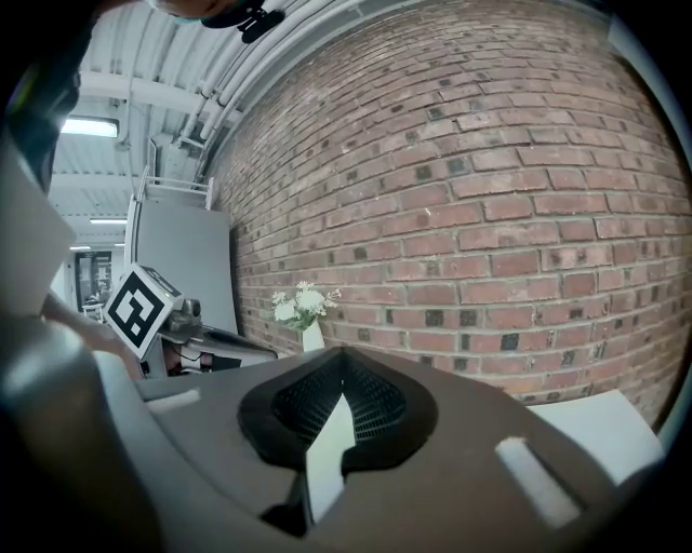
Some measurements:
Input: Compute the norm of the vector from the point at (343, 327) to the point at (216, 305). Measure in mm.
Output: I get 731mm.
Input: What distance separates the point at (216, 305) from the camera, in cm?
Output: Its depth is about 74.1cm.
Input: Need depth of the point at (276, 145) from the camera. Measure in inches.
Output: Around 26.4in.
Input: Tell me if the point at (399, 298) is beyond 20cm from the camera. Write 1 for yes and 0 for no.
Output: 1
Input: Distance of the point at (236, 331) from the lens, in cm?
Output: About 82.3cm.
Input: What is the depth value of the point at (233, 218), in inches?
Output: Roughly 37.7in from the viewpoint.
